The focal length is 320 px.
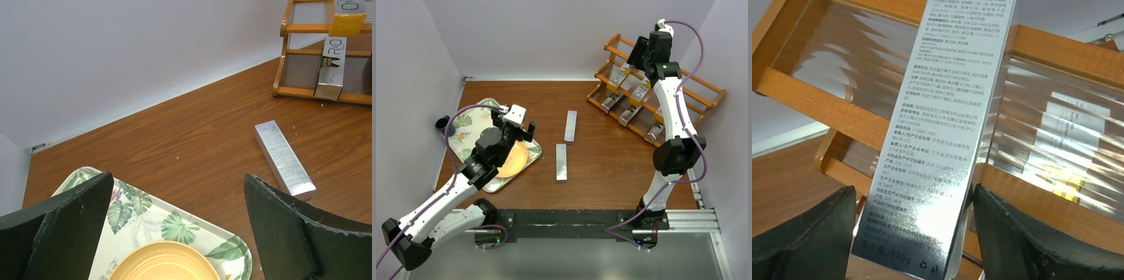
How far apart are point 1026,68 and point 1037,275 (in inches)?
5.52

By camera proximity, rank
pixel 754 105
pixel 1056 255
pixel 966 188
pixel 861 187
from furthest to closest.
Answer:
pixel 754 105
pixel 861 187
pixel 966 188
pixel 1056 255

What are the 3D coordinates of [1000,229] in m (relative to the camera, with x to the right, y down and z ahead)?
(0.020, 0.029, 0.103)

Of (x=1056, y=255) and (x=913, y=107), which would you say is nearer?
(x=1056, y=255)

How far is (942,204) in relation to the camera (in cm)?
13.3

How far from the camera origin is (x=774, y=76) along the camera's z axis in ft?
0.715

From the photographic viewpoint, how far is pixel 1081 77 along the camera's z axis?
0.181m

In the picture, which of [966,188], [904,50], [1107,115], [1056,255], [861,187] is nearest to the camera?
[1056,255]

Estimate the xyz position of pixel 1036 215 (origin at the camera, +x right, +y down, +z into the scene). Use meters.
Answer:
(0.049, 0.038, 0.161)

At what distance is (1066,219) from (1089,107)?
0.211 feet

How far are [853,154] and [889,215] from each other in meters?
0.225

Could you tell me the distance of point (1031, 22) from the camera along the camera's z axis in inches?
18.53

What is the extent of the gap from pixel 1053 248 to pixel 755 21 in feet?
1.224

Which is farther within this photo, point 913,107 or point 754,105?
point 754,105

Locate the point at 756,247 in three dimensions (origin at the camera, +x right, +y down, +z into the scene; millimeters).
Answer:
(-45, 26, 74)

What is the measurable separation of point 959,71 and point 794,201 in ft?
1.520

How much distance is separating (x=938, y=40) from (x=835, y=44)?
10.5 centimetres

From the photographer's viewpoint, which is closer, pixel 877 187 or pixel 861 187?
pixel 877 187

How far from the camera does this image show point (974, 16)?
0.158 meters

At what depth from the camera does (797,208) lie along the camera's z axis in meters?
0.511

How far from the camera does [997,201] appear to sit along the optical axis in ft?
0.391

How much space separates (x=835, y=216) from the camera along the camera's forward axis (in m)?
0.110

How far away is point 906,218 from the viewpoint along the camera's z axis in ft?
0.440
